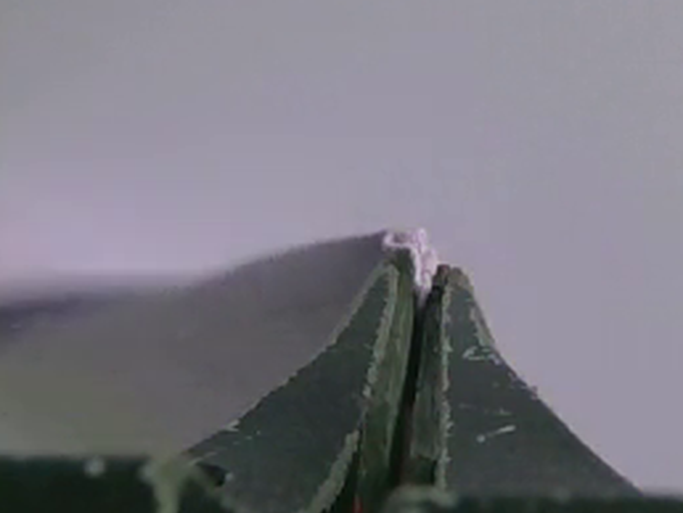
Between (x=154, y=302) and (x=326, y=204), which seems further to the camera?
(x=154, y=302)

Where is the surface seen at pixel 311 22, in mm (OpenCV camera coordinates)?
(-11, -87, 384)

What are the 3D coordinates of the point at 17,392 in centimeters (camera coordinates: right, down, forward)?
(-17.5, 7.3, 60.0)

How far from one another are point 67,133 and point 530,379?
0.266 meters

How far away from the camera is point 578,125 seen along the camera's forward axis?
410 mm

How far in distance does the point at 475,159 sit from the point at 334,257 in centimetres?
9.1

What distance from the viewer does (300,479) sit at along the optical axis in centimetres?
7.8

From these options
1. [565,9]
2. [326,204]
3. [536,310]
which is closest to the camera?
[565,9]

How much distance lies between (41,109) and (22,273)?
11.2cm

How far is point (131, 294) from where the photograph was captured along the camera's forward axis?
0.521 m

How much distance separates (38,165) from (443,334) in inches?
14.76

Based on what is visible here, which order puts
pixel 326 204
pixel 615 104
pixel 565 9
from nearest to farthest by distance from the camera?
pixel 565 9
pixel 615 104
pixel 326 204

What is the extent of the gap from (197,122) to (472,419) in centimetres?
35.4

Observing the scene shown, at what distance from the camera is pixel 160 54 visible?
404 mm

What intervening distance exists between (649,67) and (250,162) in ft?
0.561

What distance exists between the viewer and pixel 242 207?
0.467m

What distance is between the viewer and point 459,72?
1.294 feet

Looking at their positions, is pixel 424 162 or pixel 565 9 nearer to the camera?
pixel 565 9

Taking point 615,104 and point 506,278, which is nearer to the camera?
point 615,104

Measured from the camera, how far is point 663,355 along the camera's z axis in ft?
1.720

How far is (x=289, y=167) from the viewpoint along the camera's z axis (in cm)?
44.5

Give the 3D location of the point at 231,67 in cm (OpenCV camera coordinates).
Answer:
(-4.2, -7.4, 40.6)

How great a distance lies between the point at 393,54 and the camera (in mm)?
391
